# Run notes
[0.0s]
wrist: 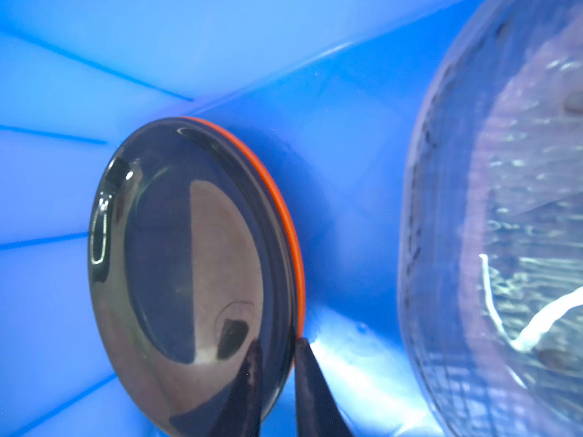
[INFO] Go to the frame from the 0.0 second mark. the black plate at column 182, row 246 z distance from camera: 13.0 cm
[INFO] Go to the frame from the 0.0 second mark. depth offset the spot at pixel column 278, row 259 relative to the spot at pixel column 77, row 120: -3.4 cm
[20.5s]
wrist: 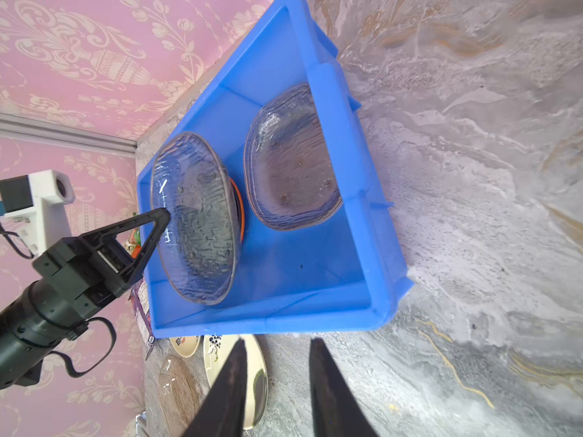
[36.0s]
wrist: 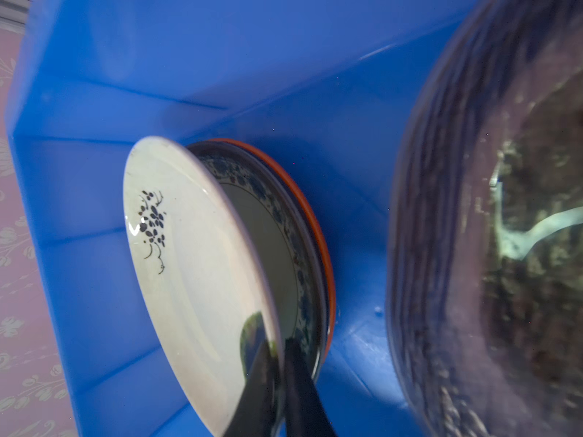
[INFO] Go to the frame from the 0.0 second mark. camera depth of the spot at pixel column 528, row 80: 7.2 cm
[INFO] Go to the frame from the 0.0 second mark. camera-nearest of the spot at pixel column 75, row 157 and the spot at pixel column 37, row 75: the spot at pixel column 37, row 75
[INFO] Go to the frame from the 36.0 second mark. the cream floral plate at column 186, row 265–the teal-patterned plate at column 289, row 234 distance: 8.7 cm
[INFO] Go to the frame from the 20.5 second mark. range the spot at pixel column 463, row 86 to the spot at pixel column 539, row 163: 7.6 cm
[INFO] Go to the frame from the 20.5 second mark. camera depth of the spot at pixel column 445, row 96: 21.1 cm
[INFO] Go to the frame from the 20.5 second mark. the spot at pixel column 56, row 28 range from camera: 33.8 cm
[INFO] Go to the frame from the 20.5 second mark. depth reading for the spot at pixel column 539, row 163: 17.8 cm
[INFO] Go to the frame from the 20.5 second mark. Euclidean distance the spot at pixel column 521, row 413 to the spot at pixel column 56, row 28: 66.4 cm
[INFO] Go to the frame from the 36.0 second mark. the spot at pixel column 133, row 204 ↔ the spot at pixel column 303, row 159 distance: 11.9 cm
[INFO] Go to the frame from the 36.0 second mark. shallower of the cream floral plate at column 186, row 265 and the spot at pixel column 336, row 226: the spot at pixel column 336, row 226
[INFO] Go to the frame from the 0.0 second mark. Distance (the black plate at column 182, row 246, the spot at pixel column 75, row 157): 9.5 cm
